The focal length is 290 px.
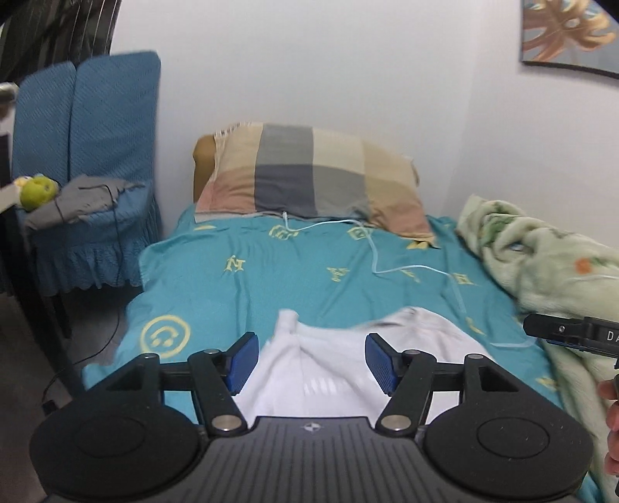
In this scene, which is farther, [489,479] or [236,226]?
[236,226]

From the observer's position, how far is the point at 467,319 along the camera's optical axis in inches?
16.26

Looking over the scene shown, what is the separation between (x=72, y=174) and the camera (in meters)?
0.59

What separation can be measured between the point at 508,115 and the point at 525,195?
0.34 meters

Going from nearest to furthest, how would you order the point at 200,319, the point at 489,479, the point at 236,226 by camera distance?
1. the point at 489,479
2. the point at 200,319
3. the point at 236,226

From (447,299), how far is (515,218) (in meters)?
0.40

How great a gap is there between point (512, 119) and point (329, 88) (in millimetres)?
727

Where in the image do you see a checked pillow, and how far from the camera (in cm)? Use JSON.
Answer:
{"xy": [310, 178], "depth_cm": 71.5}

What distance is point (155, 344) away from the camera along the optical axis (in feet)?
0.91

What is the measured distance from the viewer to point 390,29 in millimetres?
768

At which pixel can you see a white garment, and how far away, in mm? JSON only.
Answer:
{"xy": [329, 360], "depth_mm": 281}

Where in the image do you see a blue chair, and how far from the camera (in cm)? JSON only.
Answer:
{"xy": [89, 155], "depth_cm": 70.4}

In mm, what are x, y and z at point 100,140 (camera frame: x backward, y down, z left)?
(-703, -440, 718)

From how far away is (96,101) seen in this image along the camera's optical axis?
63.0cm

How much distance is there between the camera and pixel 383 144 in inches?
39.50

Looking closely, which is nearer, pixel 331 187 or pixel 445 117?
pixel 331 187

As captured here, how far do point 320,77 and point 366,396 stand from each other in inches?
38.60

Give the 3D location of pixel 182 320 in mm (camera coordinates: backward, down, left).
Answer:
(-313, 59, 153)

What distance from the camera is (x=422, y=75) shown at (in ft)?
2.90

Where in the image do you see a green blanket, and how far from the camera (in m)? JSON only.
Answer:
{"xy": [549, 259], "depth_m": 0.472}

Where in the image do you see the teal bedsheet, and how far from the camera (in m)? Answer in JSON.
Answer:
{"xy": [294, 279], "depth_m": 0.427}

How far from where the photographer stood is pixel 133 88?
68.3 centimetres
